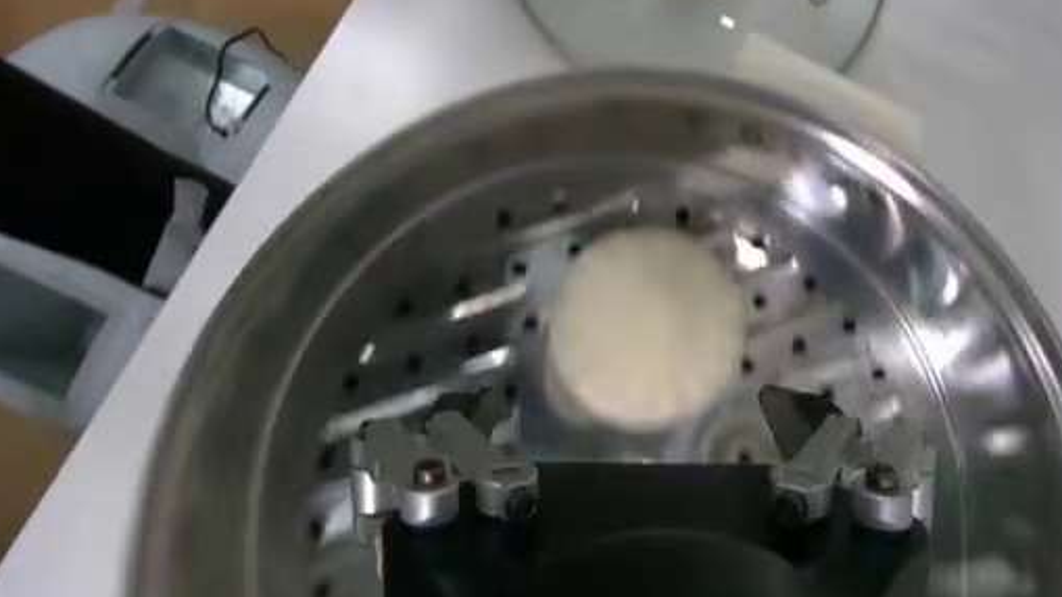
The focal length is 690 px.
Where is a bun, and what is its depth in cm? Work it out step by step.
Location: (645, 324)
Endpoints: (543, 328), (745, 328)
Size in the image = 745 − 543 = 202 px
Physical size ≈ 7.7 cm
Distance from the camera = focal length × physical size / size in the image = 690 × 7.7 / 202 = 26.3 cm
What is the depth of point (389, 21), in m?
0.46
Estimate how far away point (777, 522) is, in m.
0.15
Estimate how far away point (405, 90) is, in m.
0.45
